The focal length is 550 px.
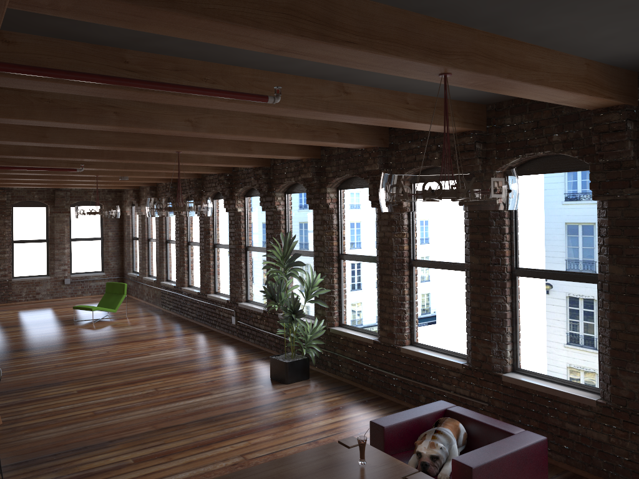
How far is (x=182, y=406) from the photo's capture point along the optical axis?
22.1ft

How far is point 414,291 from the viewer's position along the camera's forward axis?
6742 millimetres

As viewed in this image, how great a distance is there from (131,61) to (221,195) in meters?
7.78

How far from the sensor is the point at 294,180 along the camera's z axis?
859 cm

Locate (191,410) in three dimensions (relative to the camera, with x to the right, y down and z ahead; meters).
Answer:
(-1.53, 2.34, 6.58)

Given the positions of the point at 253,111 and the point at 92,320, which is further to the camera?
the point at 92,320

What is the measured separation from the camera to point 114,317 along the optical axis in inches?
503

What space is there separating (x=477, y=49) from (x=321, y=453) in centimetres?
299

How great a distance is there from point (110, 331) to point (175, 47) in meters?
9.13

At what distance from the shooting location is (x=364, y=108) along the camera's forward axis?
4670 millimetres

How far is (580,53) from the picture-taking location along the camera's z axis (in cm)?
383

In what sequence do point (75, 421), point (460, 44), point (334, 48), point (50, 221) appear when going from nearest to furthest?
point (334, 48) < point (460, 44) < point (75, 421) < point (50, 221)

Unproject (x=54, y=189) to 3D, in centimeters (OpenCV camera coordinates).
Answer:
(-754, -69, 1574)

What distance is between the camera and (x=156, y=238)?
1419 centimetres

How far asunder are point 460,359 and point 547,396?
1136 mm

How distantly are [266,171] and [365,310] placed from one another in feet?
9.83

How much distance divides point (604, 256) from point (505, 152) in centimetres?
134

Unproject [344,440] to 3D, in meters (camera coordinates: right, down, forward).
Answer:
(0.19, 1.76, 4.28)

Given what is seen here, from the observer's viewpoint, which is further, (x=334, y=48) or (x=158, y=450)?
(x=158, y=450)

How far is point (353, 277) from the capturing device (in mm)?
7736

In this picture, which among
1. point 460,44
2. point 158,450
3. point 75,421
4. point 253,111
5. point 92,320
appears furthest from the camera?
point 92,320

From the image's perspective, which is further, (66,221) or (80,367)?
(66,221)

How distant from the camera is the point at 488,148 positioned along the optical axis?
555 cm
